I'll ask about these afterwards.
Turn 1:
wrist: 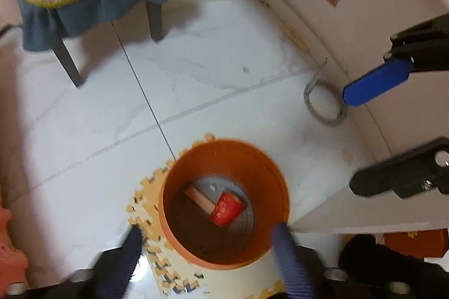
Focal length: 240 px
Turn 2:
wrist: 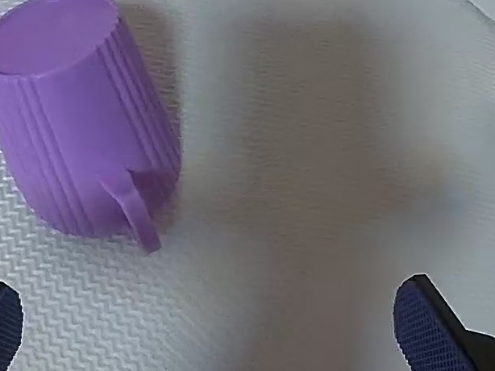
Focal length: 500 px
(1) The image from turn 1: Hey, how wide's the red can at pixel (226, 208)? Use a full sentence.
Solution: The red can at pixel (226, 208) has a width of 6.3 cm.
